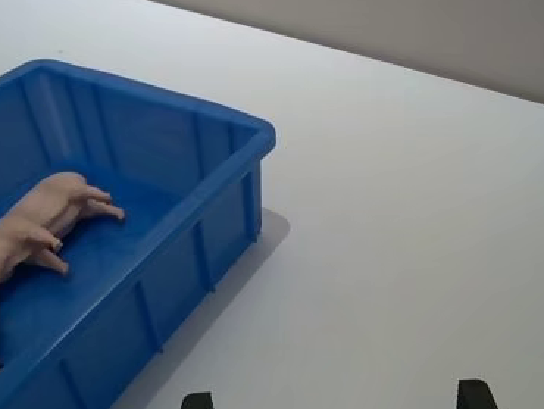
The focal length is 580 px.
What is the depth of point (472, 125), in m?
0.459
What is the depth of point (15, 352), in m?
0.289
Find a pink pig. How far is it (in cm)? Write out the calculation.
Pixel: (30, 231)
Edges: (18, 201), (65, 274)
Apparent size = sqrt((65 - 18)**2 + (274 - 201)**2) = 87 px
True size ~ 5.0 cm
Depth = focal length * true size / apparent size = 580 * 5.0 / 87 = 33.3 cm
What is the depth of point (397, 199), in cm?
38.9
